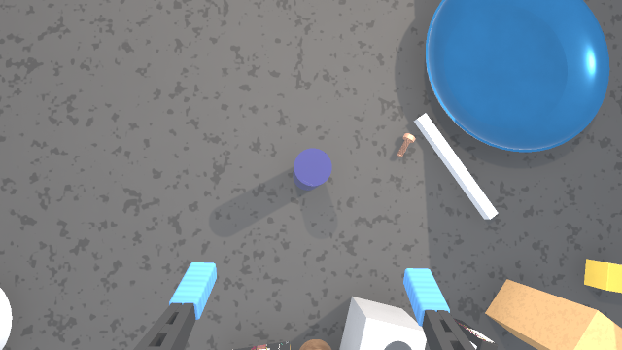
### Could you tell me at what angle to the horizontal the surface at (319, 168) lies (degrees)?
Around 0°

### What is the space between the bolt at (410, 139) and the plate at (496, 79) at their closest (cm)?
Around 3.6 cm

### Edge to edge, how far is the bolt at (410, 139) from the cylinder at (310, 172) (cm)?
Around 7.6 cm

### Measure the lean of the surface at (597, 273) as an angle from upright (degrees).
Around 0°

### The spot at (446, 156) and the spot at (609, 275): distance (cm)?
Around 18.4 cm

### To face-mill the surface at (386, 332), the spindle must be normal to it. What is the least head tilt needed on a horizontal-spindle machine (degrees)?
Around 90°

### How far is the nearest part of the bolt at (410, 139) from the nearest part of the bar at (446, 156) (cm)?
Around 1.2 cm

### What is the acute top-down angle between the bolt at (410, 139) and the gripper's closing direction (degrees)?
Around 62°

